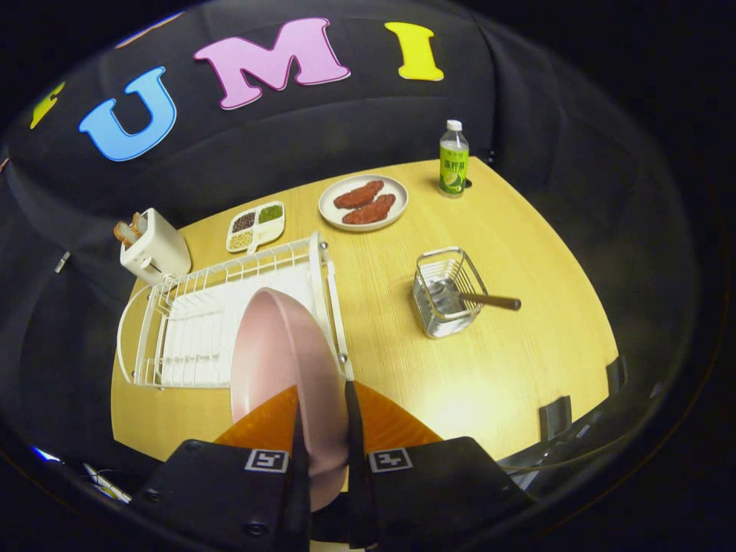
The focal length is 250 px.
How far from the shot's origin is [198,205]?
645mm

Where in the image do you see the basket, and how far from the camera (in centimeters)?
[444, 303], 38.7 centimeters

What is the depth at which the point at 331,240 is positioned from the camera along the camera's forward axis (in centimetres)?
52.5

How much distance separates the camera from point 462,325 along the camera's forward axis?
0.338 metres

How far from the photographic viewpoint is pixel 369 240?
51.2 centimetres

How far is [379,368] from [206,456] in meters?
0.318

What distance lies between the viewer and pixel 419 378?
1.072 ft

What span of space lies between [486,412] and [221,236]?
2.394 feet

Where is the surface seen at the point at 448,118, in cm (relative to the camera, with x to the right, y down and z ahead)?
(29.8, -60.6, 65.6)

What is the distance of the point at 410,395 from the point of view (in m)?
0.311

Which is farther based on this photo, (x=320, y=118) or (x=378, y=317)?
(x=320, y=118)

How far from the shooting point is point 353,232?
53.1cm

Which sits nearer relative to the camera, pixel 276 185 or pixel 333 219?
pixel 333 219

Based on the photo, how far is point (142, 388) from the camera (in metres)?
0.323

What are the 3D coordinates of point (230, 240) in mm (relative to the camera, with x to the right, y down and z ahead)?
(-339, -106, 554)

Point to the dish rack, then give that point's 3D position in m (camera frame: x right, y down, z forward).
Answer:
[156,337], at (-0.468, 0.157, 0.400)

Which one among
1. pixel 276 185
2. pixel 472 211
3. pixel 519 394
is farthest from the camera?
pixel 276 185

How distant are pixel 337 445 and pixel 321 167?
78.8cm

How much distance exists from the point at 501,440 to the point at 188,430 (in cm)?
51.3
